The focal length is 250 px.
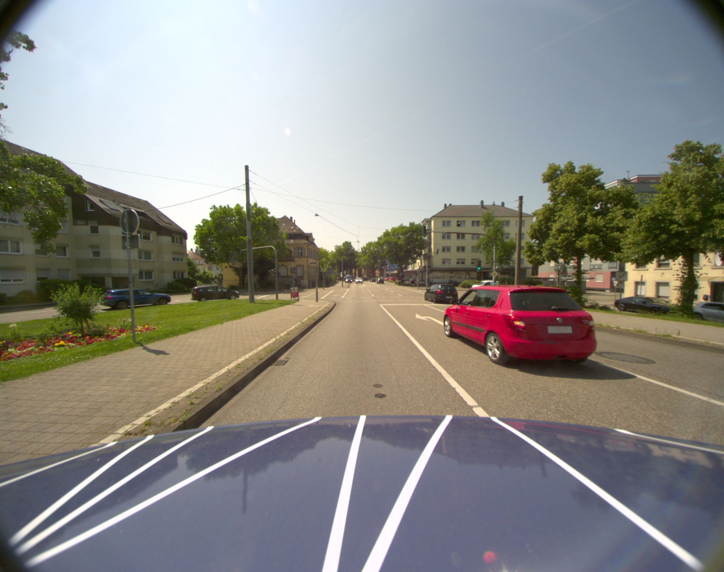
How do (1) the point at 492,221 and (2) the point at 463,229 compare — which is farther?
(2) the point at 463,229

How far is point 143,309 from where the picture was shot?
19.6 meters

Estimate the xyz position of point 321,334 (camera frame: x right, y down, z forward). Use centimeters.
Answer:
(-148, 159, 890)

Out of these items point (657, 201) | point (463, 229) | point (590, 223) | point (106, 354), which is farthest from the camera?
point (463, 229)

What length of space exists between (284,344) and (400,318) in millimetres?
6506

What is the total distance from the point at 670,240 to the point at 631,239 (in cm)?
143

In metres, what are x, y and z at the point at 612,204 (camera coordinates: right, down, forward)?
(17.85, -6.05, 18.24)

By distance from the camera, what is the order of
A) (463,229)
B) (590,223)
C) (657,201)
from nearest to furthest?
1. (657,201)
2. (590,223)
3. (463,229)

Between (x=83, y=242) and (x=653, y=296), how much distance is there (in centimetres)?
6048

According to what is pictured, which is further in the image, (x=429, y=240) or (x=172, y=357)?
(x=429, y=240)

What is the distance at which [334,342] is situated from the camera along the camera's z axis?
7.60 meters

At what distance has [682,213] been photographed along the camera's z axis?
39.6 ft

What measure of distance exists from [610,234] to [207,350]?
24.0 m

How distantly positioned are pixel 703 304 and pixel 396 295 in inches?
870

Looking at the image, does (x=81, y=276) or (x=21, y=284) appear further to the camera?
(x=81, y=276)

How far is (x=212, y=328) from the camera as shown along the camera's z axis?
29.5ft

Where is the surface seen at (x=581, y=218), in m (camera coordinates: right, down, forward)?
(15.58, -5.02, 18.19)

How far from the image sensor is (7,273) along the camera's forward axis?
23.1m

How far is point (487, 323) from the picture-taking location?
16.2 feet

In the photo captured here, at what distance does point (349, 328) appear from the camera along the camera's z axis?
382 inches

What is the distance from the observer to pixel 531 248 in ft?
72.8

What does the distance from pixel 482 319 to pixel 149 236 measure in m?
45.2

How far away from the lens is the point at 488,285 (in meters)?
38.3
